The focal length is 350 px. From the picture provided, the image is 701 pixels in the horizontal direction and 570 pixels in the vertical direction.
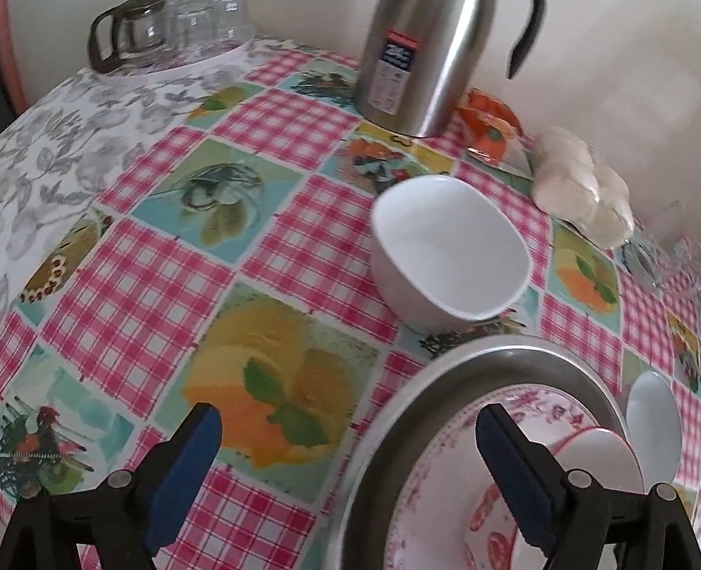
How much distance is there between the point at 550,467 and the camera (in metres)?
0.072

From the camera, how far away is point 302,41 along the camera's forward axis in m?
0.480

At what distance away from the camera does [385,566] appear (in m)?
0.118

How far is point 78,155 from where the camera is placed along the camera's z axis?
0.278 m

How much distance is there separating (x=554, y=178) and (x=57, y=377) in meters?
0.490

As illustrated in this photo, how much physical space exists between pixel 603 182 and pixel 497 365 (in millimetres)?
319

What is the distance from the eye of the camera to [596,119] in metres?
0.406

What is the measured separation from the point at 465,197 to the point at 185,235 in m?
0.222

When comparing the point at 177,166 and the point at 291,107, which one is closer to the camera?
the point at 177,166

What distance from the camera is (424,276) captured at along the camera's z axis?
0.896ft

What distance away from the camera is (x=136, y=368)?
0.196 meters

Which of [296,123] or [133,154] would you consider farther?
[296,123]

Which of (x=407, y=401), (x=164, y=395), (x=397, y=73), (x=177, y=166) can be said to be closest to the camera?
(x=407, y=401)

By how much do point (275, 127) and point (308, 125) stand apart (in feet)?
0.115

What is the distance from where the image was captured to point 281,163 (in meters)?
0.311

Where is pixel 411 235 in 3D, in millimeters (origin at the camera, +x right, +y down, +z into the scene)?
(49, -41, 280)

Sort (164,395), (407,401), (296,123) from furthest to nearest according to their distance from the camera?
(296,123) > (164,395) > (407,401)

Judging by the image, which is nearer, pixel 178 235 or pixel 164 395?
pixel 164 395

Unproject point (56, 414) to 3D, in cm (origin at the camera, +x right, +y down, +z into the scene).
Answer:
(-20.3, 8.4, 16.3)

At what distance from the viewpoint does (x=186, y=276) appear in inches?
9.31

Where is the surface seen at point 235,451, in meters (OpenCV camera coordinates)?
(-0.070, 0.101, 0.186)

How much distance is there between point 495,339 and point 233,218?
0.216 meters

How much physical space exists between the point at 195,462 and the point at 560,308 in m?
0.330
